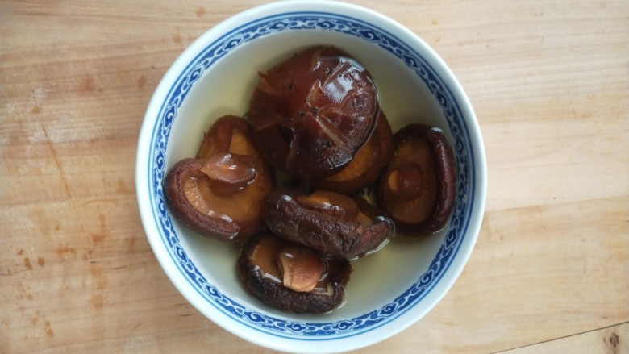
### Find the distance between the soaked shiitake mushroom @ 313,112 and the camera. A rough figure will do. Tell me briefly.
Somewhere near 308 mm.

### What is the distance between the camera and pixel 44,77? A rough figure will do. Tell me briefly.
Pixel 44,77 sits about 337 mm away.

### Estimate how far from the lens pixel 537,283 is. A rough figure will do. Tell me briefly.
353 mm from the camera.

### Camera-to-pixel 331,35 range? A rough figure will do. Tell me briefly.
312 mm.

